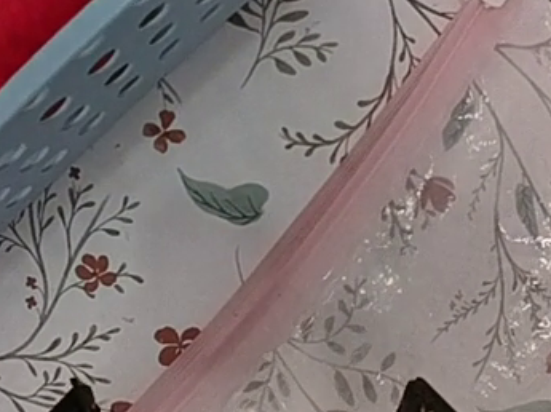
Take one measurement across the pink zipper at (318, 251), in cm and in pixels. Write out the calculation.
Actual size ≈ 2.1 cm
Edges: (289, 228), (341, 270)
Size in pixels = √((341 - 289)² + (270 - 228)²) = 67 px
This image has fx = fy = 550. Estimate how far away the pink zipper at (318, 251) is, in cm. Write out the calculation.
Distance from the camera = focal length · actual size / size in pixels = 550 · 2.1 / 67 = 17.2 cm
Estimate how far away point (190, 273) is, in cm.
16.3
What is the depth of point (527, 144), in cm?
16.4
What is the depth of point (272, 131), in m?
0.167
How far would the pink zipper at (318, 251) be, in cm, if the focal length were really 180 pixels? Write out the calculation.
Distance from the camera = focal length · actual size / size in pixels = 180 · 2.1 / 67 = 5.6 cm
